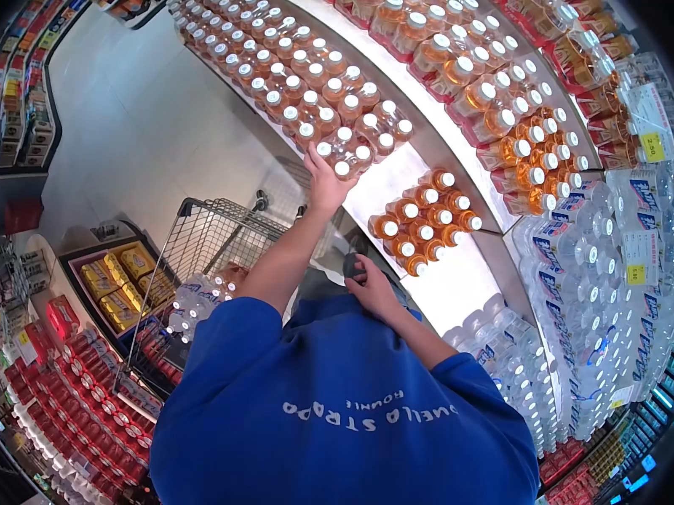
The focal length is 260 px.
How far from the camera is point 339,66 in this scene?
0.514 m

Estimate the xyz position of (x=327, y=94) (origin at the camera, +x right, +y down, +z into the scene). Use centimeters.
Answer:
(-1.6, -37.2, 52.8)

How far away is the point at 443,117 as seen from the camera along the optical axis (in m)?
0.454

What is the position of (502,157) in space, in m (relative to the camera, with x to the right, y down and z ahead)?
(0.309, -0.178, 0.388)

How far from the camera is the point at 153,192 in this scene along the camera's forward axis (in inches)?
54.57

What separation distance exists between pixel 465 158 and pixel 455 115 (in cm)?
9.3

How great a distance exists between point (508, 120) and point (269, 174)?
128.7cm

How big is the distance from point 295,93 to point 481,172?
451 mm

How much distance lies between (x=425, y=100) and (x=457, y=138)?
0.101m

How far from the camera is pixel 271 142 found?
1372 mm

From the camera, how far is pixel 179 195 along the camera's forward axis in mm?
1429

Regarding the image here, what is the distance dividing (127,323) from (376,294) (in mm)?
1164

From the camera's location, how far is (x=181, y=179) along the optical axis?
1402mm

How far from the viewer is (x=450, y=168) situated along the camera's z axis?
542mm

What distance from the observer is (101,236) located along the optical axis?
111.9 centimetres

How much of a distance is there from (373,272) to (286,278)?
19.6 centimetres

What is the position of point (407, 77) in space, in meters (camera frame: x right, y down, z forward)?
(0.152, -0.365, 0.437)

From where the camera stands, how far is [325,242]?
147.0 cm
